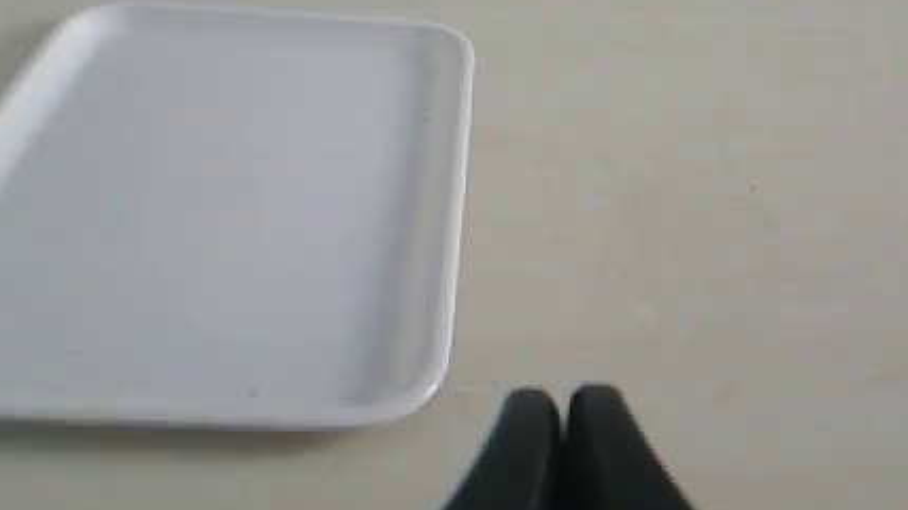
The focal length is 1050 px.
the white tray at column 194, row 205 sideways correction: Left by 5.8 inches
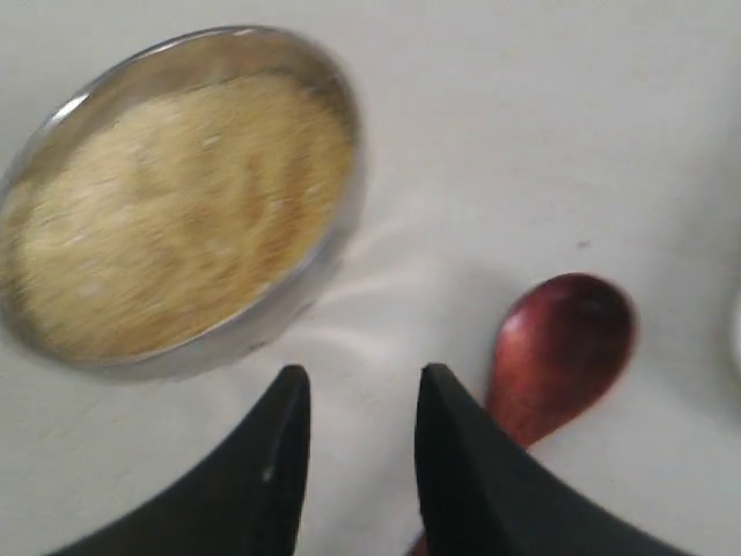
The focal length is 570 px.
the millet at column 174, row 210 sideways correction: Left by 3.0 inches
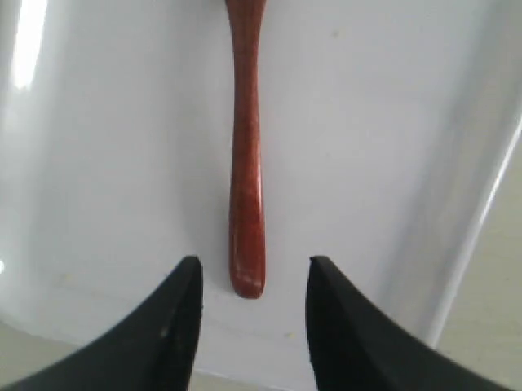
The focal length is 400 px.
the tray at column 123, row 163 sideways correction: Left by 2.2 inches
